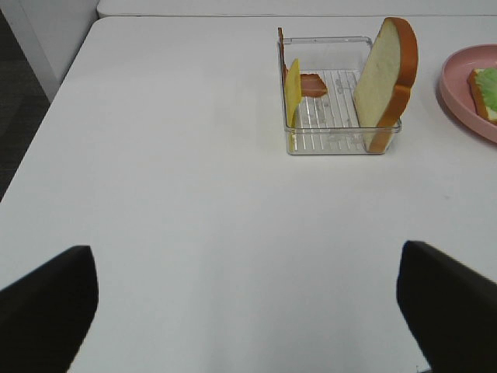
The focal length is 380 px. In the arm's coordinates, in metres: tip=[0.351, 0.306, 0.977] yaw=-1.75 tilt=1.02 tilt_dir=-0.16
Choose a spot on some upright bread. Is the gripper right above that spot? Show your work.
Upright bread: at (384, 78)
Where the gripper would land: below the image
Gap right in the image: about 0.153 m
Gap up in the image: about 0.297 m
Image right, in the arm's axes = (cos(yaw), sin(yaw)) = (cos(-1.75), sin(-1.75)) = (-0.178, -0.984)
Image up, in the arm's axes = (-sin(yaw), cos(yaw)) = (0.984, -0.178)
Move = gap right * image right + gap up * image up = 0.153 * (-0.178, -0.984) + 0.297 * (0.984, -0.178) = (0.265, -0.203) m
Goal = tip + move = (0.351, 0.306) + (0.265, -0.203) = (0.616, 0.103) m
Distance to move = sqrt(0.265^2 + (-0.203)^2) = 0.334 m
Lined up (within 0.02 m)? 0.334 >= 0.02, so no
